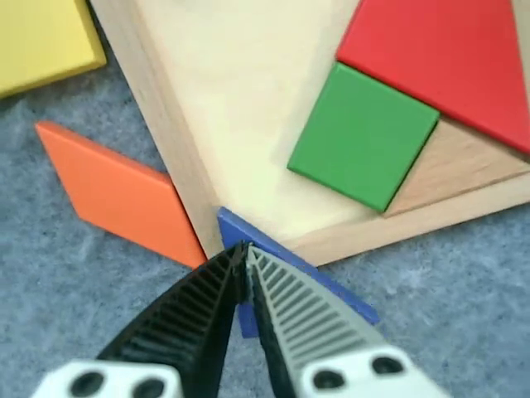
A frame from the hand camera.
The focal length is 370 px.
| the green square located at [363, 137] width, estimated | 4 cm. |
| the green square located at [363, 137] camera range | 12 cm. |
